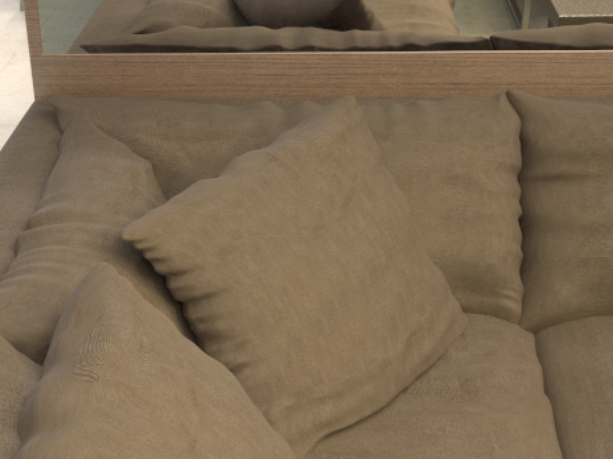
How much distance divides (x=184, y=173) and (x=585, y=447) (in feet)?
2.20

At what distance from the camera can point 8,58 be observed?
4.08 meters

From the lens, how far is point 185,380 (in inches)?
45.9

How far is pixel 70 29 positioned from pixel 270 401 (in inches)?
32.7

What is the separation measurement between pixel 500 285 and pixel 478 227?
0.30 ft

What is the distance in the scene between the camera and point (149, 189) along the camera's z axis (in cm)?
161

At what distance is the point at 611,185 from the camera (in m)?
1.73

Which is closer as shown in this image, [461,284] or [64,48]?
[461,284]

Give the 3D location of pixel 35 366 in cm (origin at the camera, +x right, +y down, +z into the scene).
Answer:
(-29, 14, 121)

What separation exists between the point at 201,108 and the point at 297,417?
22.7 inches

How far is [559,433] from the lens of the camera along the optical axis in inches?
61.2

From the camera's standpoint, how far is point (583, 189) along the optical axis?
1745mm

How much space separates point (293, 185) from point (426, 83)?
1.71ft

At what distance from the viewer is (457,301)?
175 cm

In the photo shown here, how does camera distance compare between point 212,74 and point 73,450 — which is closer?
point 73,450

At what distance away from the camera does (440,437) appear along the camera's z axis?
1492 millimetres

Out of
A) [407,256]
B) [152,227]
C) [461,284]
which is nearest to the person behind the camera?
[152,227]

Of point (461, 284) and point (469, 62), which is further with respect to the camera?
point (469, 62)

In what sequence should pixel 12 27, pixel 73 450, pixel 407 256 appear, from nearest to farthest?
pixel 73 450 → pixel 407 256 → pixel 12 27

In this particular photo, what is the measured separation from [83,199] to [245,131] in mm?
319

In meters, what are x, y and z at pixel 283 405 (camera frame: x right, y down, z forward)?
(-0.03, 0.22, 1.44)

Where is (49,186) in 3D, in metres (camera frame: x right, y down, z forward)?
(-0.36, -0.06, 1.59)

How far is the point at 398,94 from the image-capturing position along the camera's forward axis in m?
1.98
